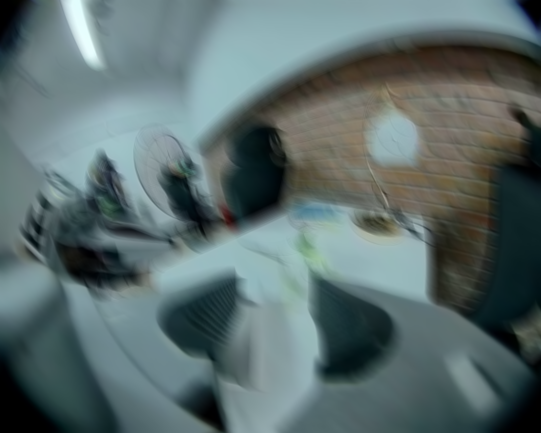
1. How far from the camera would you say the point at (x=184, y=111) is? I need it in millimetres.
approx. 2031 millimetres
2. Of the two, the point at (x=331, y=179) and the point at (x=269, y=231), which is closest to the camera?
the point at (x=269, y=231)
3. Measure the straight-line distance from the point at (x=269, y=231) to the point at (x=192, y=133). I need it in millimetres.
approx. 2525 millimetres
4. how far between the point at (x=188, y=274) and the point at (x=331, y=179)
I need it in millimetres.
approx. 757 millimetres
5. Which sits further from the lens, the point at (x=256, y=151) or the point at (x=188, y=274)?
the point at (x=256, y=151)
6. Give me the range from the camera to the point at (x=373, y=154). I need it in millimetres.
approx. 285 millimetres
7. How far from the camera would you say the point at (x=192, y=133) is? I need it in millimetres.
approx. 2042 millimetres
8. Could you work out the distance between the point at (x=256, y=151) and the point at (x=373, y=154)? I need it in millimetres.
approx. 461 millimetres
